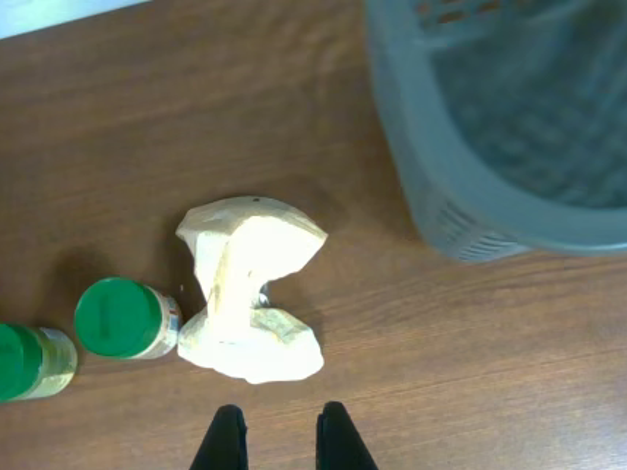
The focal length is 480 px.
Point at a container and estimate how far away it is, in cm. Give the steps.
Location: (12, 364)
Opposite edges: (13, 324), (13, 400)
Apparent size = 400 - 324 = 76 px
Actual size ≈ 6.2 cm
Depth = focal length · actual size / apparent size = 480 · 6.2 / 76 = 39.2 cm
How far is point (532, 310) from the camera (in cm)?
43.6
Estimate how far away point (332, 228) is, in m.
0.471
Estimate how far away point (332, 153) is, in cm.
48.8
